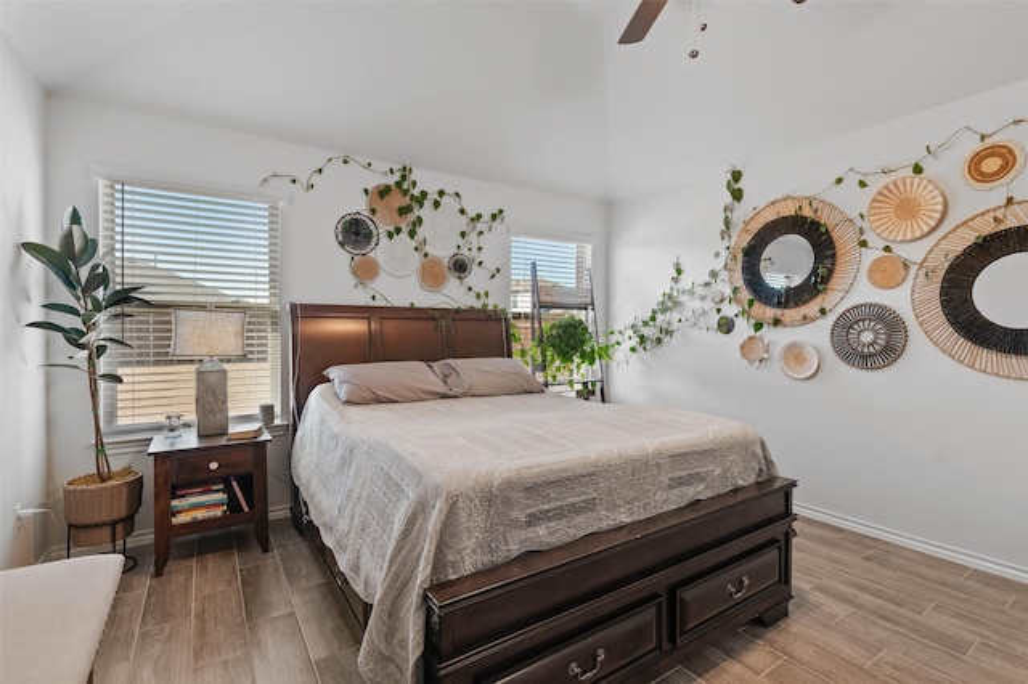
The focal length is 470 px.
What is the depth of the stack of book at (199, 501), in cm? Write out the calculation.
Edges: (170, 507), (228, 497)
Real size ≈ 32.4 cm
Size in the image = √((228 − 170)² + (507 − 497)²) = 59 px
Distance = focal length × real size / size in the image = 470 × 32.4 / 59 = 258.1 cm
